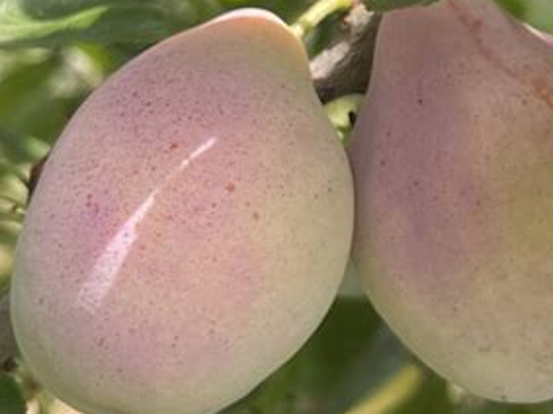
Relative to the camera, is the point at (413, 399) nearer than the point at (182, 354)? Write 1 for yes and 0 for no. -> 0
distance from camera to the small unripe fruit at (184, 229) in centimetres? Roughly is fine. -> About 32 cm from the camera.
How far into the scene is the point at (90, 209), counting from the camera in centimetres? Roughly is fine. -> 33 cm or so.
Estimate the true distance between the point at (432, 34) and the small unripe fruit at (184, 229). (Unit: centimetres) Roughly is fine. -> Best guess: 5 cm.
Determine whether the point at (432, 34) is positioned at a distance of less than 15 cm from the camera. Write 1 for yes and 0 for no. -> 0
